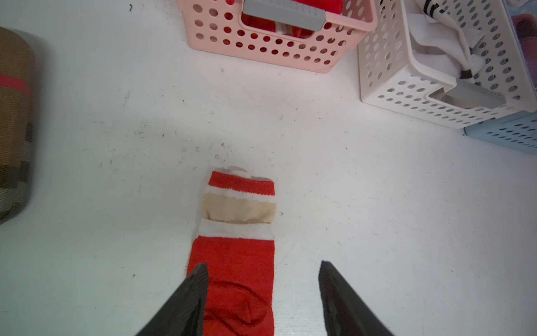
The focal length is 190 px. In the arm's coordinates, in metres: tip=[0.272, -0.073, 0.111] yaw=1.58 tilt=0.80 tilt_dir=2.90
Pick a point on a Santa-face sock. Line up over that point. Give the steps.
Santa-face sock: at (233, 243)
Where the gripper would land: (241, 250)
Gap right in the image ≈ -0.008 m
Gap up in the image ≈ 0.006 m
Image right, in the arm's axes = (cos(yaw), sin(yaw)) = (cos(1.58), sin(1.58)) = (-0.009, 1.000)
Image up, in the arm's axes = (-sin(yaw), cos(yaw)) = (-1.000, -0.009)
Move = gap right × image right + gap up × image up = -0.008 × (-0.009, 1.000) + 0.006 × (-1.000, -0.009) = (-0.006, -0.008) m
Goal = tip + move = (0.272, -0.073) + (-0.006, -0.008) = (0.266, -0.081) m
Length of the move = √((-0.006)² + (-0.008)²) = 0.010 m
Already lined up (within 0.02 m)? 0.010 < 0.02, so yes
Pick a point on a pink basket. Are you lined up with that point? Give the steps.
Pink basket: at (217, 32)
Where the gripper would land: (241, 250)
Gap right in the image ≈ -0.038 m
Gap up in the image ≈ 0.210 m
Image right, in the arm's axes = (cos(yaw), sin(yaw)) = (cos(1.58), sin(1.58)) = (-0.009, 1.000)
Image up, in the arm's axes = (-sin(yaw), cos(yaw)) = (-1.000, -0.009)
Move = gap right × image right + gap up × image up = -0.038 × (-0.009, 1.000) + 0.210 × (-1.000, -0.009) = (-0.210, -0.040) m
Goal = tip + move = (0.272, -0.073) + (-0.210, -0.040) = (0.062, -0.113) m
Length of the move = √((-0.210)² + (-0.040)²) = 0.214 m
Lined up (within 0.02 m)? 0.214 ≥ 0.02, so no
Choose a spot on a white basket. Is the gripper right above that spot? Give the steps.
White basket: at (398, 82)
Where the gripper would land: (241, 250)
Gap right in the image ≈ 0.180 m
Gap up in the image ≈ 0.179 m
Image right, in the arm's axes = (cos(yaw), sin(yaw)) = (cos(1.58), sin(1.58)) = (-0.009, 1.000)
Image up, in the arm's axes = (-sin(yaw), cos(yaw)) = (-1.000, -0.009)
Move = gap right × image right + gap up × image up = 0.180 × (-0.009, 1.000) + 0.179 × (-1.000, -0.009) = (-0.181, 0.178) m
Goal = tip + move = (0.272, -0.073) + (-0.181, 0.178) = (0.091, 0.105) m
Length of the move = √((-0.181)² + 0.178²) = 0.254 m
Lined up (within 0.02 m)? 0.254 ≥ 0.02, so no
